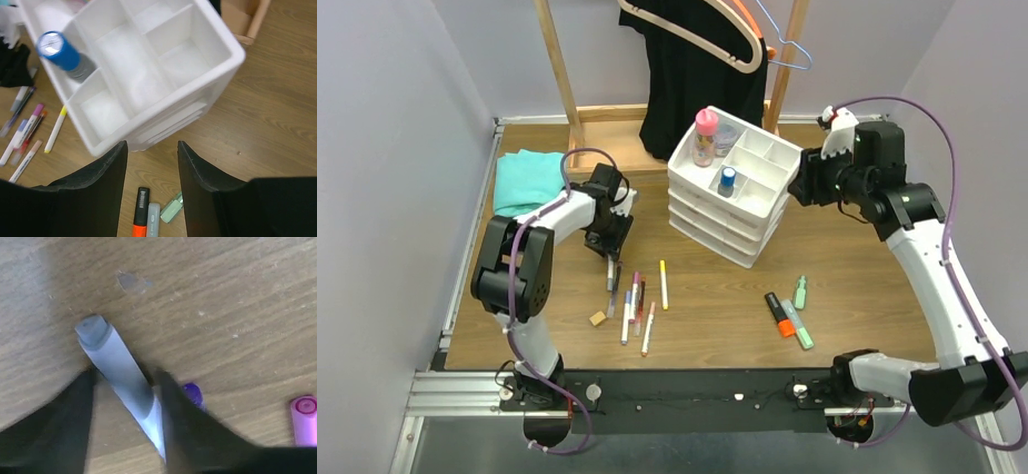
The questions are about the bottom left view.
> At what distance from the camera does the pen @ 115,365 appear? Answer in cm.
Seen from the camera, the pen @ 115,365 lies at a depth of 14.1 cm.
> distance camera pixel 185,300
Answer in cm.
Pixel 185,300 lies at roughly 13.2 cm from the camera.
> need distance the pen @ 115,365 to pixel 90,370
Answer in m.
The Euclidean distance from the pen @ 115,365 to pixel 90,370 measures 0.011 m.
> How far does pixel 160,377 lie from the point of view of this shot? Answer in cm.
Pixel 160,377 has a depth from the camera of 13.6 cm.
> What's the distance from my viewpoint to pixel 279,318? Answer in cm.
Pixel 279,318 appears at a camera distance of 14.1 cm.
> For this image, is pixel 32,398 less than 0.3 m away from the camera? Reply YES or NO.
YES
